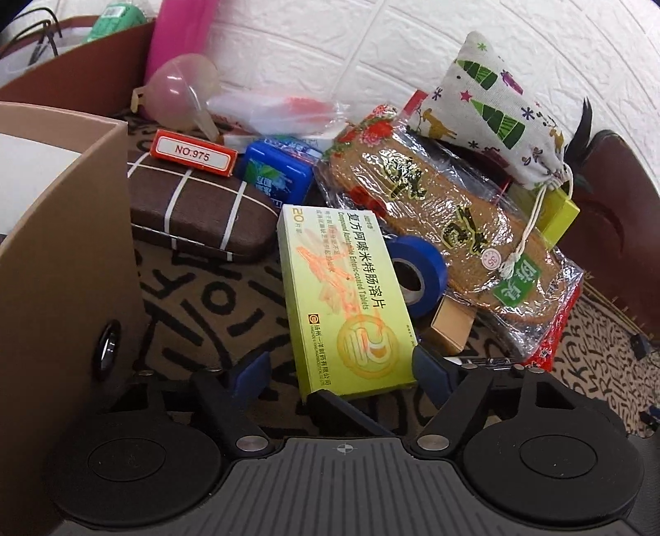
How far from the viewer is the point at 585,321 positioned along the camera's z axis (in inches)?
15.02

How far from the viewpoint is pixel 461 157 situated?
0.718ft

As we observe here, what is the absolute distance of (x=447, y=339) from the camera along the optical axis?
0.204 meters

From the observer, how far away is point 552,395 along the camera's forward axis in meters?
0.075

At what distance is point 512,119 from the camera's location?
0.176 m

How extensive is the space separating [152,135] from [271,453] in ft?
1.007

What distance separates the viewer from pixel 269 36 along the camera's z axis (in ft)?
0.827

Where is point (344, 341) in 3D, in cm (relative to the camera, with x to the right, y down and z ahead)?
(0.1, 3.0, 15.1)

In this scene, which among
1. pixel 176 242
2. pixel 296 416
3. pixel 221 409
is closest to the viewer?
pixel 221 409

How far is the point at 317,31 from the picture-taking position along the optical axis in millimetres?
248

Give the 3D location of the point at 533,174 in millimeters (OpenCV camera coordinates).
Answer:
(155, -85, 204)

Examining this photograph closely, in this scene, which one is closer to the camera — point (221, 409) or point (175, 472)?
point (175, 472)

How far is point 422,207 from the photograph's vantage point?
0.710 ft

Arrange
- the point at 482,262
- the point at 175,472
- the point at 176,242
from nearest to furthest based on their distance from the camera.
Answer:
the point at 175,472, the point at 176,242, the point at 482,262

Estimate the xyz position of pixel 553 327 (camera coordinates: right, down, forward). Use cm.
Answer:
(17.8, 4.0, 21.4)

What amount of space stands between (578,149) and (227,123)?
0.427m

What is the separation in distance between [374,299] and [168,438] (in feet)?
0.418

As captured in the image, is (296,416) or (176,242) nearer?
(296,416)

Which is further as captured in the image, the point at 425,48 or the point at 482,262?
the point at 425,48

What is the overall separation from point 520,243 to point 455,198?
0.200 ft

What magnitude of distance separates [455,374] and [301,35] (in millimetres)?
344

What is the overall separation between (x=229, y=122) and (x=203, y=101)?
4.9 centimetres

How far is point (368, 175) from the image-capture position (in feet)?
0.725
